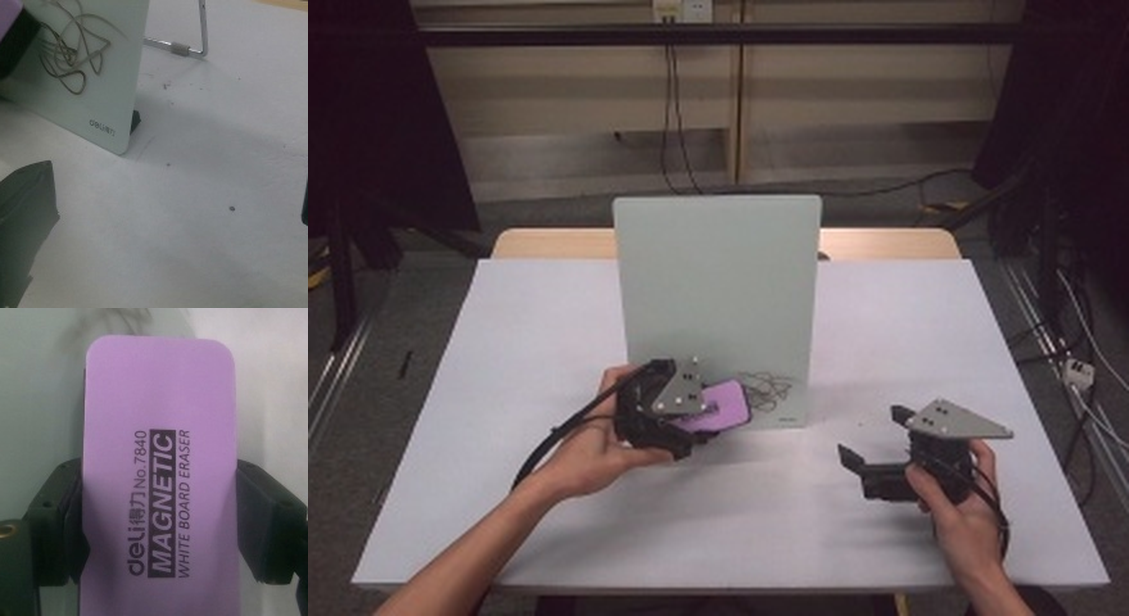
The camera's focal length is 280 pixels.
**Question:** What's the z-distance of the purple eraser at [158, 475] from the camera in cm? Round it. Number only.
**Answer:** 8

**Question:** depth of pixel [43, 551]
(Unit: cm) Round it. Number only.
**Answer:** 6

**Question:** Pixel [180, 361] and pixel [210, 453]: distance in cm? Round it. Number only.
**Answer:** 3

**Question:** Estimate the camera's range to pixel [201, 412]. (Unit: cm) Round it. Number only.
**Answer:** 8

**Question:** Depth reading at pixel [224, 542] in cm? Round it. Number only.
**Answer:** 8

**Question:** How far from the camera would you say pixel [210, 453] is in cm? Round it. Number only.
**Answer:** 8

